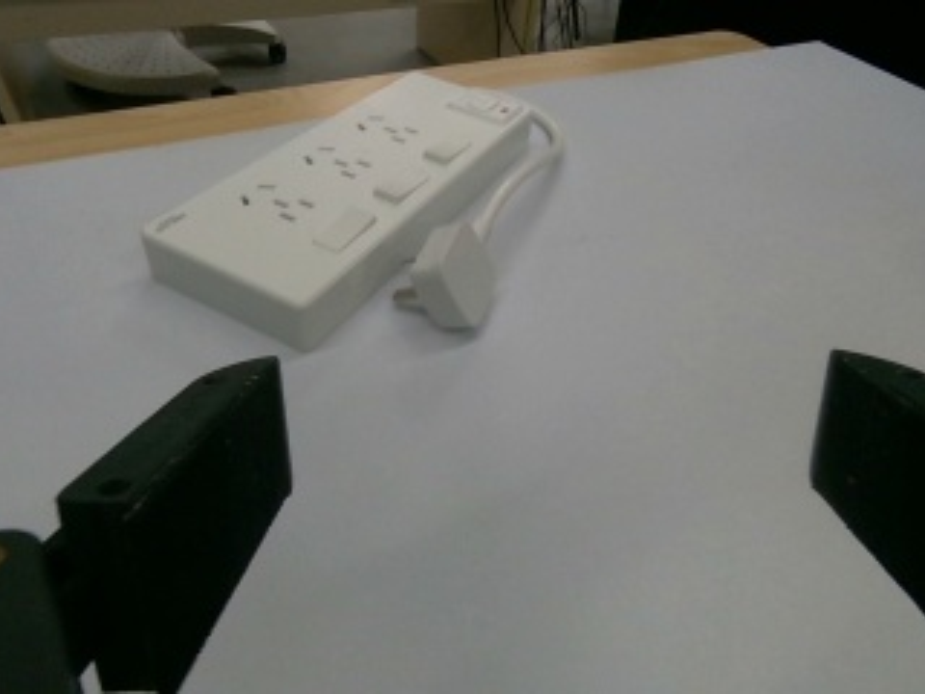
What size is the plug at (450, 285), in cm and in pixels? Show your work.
Real span ≈ 4.1 cm
Edges: (432, 319), (479, 236)
Span in pixels = √((479 - 432)² + (319 - 236)²) = 95 px
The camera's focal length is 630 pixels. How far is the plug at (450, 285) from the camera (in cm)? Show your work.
Depth = focal length × real span / span in pixels = 630 × 4.1 / 95 = 27.2 cm
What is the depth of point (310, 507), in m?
0.206
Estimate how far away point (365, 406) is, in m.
0.237
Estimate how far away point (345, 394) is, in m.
0.240
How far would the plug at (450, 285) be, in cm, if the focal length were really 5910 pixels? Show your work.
Depth = focal length × real span / span in pixels = 5910 × 4.1 / 95 = 255.1 cm
